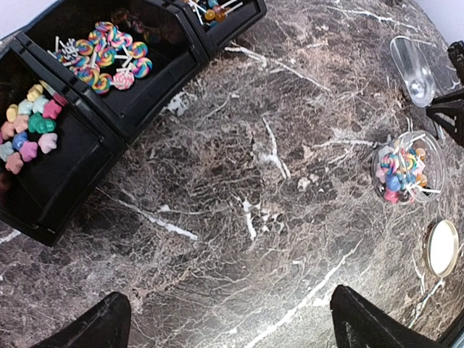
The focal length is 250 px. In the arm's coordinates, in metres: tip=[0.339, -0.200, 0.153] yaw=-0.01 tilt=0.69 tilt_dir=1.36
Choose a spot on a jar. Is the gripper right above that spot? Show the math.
Jar: at (408, 170)
Spot straight below the gripper: (208, 269)
Error right in the image: about 0.224 m
Error up in the image: about 0.090 m
Image right, in the arm's axes = (cos(yaw), sin(yaw)) = (cos(-0.01), sin(-0.01)) = (1.000, -0.010)
Image up, in the arm's axes = (-sin(yaw), cos(yaw)) = (0.010, 1.000)
Move = error right * image right + error up * image up = 0.224 * (1.000, -0.010) + 0.090 * (0.010, 1.000) = (0.225, 0.088) m
Goal = tip + move = (0.339, -0.200) + (0.225, 0.088) = (0.564, -0.112) m
Length of the move = sqrt(0.225^2 + 0.088^2) = 0.242 m
Lined up (within 0.02 m)? 0.242 >= 0.02, so no
